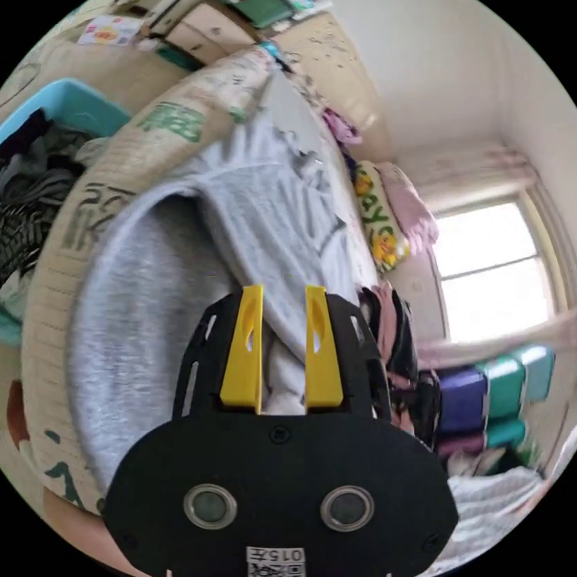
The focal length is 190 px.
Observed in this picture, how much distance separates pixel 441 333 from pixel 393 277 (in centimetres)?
84.8

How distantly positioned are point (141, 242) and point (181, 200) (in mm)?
76

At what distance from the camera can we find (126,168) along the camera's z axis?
0.146 metres

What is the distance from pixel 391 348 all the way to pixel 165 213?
0.877m

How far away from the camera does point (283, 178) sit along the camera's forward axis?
0.400m

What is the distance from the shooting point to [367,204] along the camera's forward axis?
64.57 inches

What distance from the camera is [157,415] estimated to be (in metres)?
0.130

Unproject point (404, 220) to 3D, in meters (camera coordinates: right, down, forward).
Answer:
(1.014, -0.585, 1.447)

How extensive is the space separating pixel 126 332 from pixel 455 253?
297.0cm

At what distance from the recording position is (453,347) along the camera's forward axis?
143.6cm

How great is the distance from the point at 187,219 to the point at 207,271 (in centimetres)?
6.8

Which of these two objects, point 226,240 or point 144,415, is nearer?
point 144,415

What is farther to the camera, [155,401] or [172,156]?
[172,156]

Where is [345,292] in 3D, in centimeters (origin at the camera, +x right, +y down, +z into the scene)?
(18.2, 1.2, 59.9)

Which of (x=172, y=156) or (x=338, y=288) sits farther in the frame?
(x=338, y=288)

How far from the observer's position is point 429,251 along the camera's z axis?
1.919m

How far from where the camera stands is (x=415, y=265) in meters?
1.983

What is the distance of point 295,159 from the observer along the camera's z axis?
46.8 centimetres

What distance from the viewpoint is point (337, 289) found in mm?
533

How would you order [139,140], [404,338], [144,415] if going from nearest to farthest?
[144,415]
[139,140]
[404,338]

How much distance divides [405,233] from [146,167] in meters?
1.805

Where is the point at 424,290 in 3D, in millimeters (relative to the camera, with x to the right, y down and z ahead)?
(1528, 26, 1877)

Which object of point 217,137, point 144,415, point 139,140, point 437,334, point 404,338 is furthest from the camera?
point 437,334
